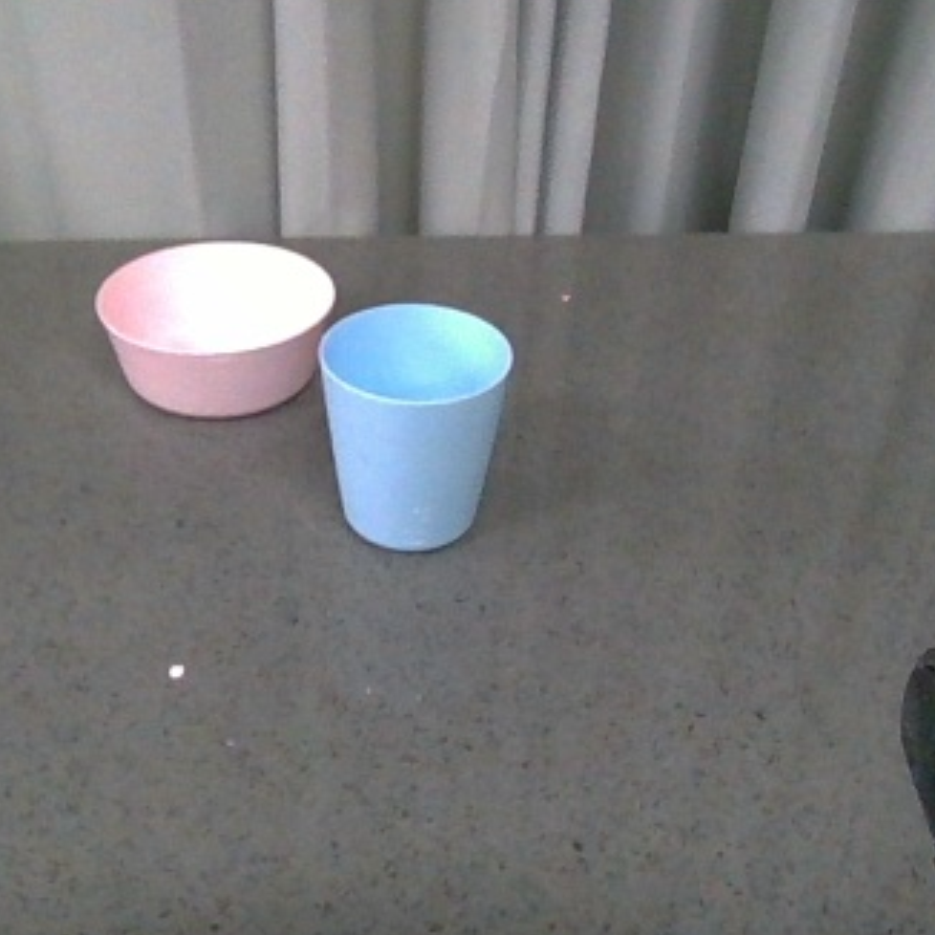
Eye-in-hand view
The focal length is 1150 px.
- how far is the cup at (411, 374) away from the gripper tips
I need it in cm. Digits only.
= 40.1
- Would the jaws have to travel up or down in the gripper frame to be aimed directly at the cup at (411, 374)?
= down
